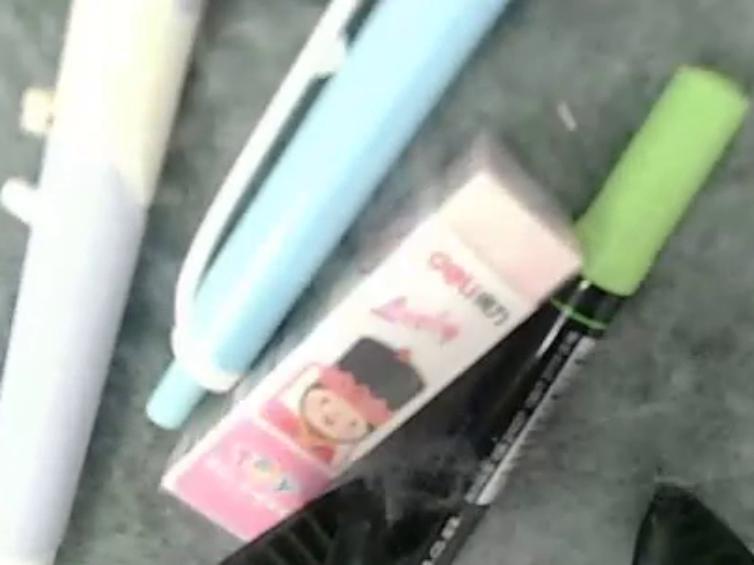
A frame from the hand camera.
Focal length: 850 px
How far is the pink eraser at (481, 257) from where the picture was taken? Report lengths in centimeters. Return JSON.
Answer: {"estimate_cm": 9.7}
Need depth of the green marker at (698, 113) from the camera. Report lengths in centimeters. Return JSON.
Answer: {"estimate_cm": 9.6}
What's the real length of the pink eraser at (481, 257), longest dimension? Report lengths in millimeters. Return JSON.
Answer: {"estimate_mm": 65}
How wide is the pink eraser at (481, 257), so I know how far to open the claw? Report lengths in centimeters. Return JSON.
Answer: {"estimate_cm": 1.7}
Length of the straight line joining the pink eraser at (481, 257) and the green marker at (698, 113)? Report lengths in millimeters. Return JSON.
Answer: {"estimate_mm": 29}
